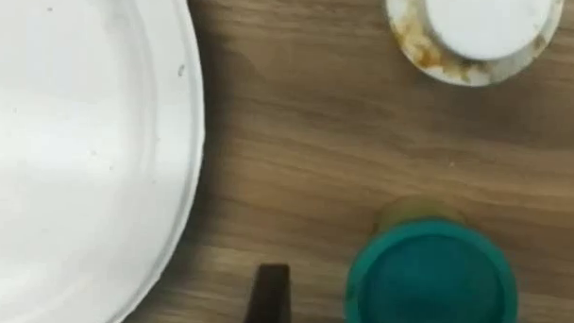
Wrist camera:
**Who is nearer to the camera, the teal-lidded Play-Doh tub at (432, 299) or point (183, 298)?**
the teal-lidded Play-Doh tub at (432, 299)

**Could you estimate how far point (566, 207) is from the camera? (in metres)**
about 0.242 m

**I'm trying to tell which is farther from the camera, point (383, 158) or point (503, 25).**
point (383, 158)

